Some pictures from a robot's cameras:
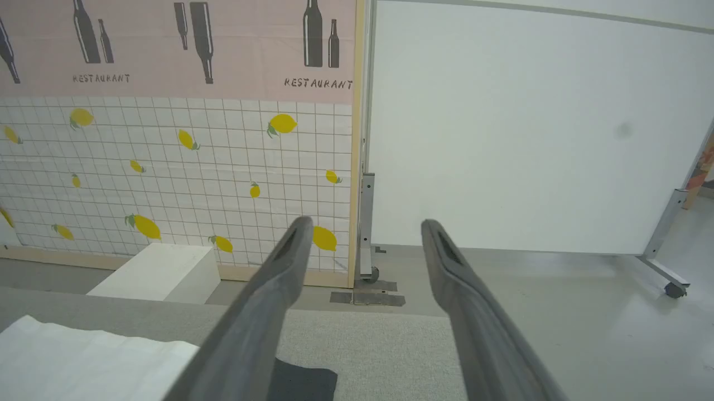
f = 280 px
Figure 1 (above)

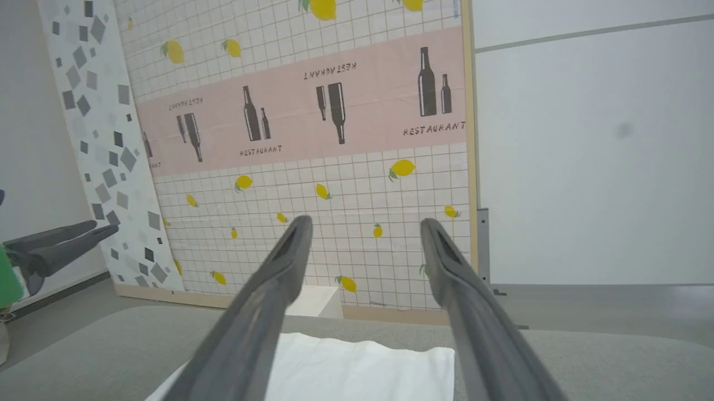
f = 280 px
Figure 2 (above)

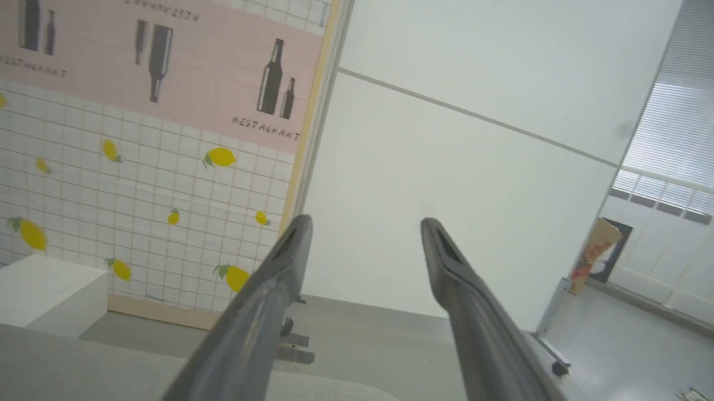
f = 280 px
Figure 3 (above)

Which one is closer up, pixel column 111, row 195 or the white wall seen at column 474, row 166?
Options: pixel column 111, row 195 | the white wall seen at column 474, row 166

pixel column 111, row 195

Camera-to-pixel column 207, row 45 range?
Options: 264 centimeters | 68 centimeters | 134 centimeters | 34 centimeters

68 centimeters

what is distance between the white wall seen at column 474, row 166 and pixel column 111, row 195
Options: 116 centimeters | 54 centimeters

116 centimeters

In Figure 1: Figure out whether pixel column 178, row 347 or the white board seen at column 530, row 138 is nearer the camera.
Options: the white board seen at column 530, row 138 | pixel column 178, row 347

pixel column 178, row 347

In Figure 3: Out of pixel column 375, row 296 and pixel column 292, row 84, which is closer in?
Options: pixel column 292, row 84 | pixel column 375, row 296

pixel column 292, row 84

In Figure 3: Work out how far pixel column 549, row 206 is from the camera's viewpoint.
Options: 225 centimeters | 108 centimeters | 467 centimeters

108 centimeters

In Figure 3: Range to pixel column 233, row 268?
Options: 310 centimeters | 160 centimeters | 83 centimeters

83 centimeters

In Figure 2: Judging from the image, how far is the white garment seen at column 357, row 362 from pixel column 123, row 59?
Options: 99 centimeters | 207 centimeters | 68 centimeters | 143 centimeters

143 centimeters

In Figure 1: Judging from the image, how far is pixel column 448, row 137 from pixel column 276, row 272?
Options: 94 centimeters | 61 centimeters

94 centimeters

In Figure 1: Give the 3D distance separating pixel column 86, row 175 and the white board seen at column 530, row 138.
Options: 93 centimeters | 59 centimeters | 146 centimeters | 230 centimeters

146 centimeters

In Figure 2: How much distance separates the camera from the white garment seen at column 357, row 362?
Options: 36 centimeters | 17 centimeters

36 centimeters

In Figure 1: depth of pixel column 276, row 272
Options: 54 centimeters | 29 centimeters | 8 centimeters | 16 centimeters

8 centimeters

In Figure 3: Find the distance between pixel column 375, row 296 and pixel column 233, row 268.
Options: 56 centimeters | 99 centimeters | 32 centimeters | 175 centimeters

56 centimeters

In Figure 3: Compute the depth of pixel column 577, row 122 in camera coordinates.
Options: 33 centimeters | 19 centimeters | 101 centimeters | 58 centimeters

101 centimeters

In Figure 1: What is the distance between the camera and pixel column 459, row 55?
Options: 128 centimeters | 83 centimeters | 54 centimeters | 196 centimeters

83 centimeters

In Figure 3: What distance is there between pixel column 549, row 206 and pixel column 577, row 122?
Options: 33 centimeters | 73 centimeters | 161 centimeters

33 centimeters

